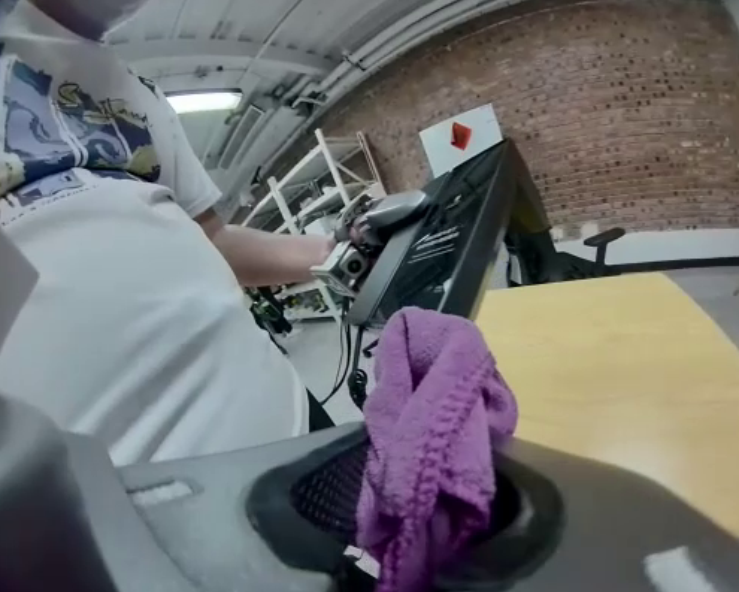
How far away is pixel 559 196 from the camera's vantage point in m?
1.396

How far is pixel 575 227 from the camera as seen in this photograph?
140.5 cm

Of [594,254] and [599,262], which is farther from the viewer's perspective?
[594,254]

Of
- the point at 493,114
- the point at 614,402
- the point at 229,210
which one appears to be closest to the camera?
the point at 614,402

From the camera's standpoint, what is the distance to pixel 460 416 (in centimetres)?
6.2

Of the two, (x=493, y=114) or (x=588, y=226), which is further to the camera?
(x=588, y=226)

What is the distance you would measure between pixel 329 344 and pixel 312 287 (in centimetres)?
79.3

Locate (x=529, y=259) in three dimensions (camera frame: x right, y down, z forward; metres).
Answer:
(0.754, -0.192, 0.925)

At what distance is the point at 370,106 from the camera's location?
6.427ft

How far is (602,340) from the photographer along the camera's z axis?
0.857 ft

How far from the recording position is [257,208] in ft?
8.988

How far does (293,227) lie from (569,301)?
2.588 meters

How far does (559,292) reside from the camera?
0.442 m

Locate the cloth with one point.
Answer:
(430, 414)

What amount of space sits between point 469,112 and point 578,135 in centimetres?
94.4

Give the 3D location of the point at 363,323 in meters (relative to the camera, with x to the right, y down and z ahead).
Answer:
(-0.005, 0.020, 0.168)

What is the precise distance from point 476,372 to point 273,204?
11.015ft

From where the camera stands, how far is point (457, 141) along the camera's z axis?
1237 mm
